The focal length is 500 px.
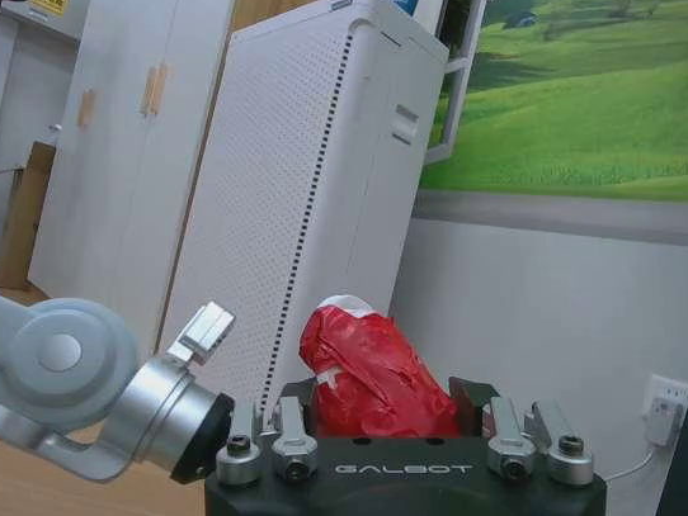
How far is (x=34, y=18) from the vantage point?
279.3 cm

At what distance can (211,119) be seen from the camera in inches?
55.64

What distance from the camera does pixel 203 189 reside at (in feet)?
4.454

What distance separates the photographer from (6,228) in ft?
8.432

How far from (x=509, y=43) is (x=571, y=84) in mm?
239

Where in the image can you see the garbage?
(368, 375)

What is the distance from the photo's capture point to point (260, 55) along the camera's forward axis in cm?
125.7

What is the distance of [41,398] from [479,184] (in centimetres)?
116.8

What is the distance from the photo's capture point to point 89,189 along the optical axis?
206.5cm

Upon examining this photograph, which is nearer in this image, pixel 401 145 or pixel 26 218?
pixel 401 145

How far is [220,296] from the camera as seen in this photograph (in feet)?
3.876

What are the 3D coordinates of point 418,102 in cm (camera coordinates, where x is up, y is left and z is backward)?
(35.4, -17.0, -114.0)

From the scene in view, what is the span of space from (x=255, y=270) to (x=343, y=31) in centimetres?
53.2

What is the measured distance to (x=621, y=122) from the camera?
1067 millimetres

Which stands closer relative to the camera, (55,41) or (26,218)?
(26,218)

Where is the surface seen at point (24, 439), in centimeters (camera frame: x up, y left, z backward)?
(-11.6, 20.4, -31.7)

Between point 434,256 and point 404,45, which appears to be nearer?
point 404,45

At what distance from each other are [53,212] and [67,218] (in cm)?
26.7
